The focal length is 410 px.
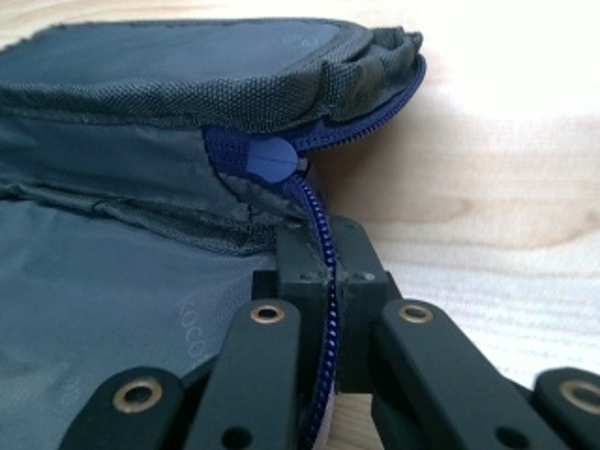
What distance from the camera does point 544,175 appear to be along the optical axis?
126mm

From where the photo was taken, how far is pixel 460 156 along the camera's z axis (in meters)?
0.136

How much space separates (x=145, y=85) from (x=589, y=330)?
121 millimetres

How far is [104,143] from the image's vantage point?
10.3 cm

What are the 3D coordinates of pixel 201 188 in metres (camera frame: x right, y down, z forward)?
(-0.025, -0.009, 0.100)

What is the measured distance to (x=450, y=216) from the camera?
0.417ft

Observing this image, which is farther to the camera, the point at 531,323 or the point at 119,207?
the point at 119,207

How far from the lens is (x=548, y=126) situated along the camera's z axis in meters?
0.133

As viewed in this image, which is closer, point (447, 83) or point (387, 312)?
point (387, 312)

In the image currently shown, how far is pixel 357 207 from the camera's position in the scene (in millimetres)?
137

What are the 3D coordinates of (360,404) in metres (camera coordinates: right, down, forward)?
(0.015, 0.043, 0.099)

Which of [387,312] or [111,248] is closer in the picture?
[387,312]

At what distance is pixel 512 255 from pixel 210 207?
0.085 m

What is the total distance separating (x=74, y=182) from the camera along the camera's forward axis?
144 millimetres

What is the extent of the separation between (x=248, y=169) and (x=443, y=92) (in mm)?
99

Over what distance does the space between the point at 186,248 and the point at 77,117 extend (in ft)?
0.145

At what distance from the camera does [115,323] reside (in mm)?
108

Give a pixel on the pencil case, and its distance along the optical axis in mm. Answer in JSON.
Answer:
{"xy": [57, 289], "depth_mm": 127}
